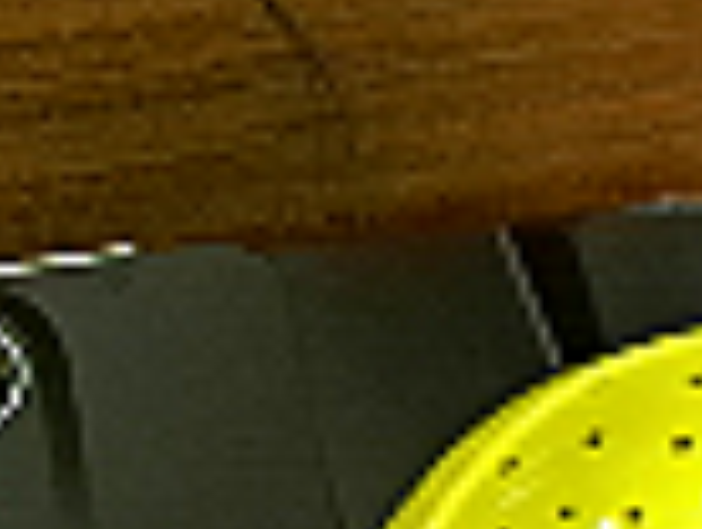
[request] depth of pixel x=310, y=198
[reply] 77.0 centimeters.
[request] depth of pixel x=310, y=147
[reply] 85.5 centimeters.
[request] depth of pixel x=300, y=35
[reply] 84.7 centimeters.
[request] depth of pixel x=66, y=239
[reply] 71.3 centimeters.
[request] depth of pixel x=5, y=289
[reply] 44.5 centimeters.
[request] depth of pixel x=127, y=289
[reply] 47.4 centimeters.
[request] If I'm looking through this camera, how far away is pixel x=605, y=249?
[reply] 62.0 centimeters.
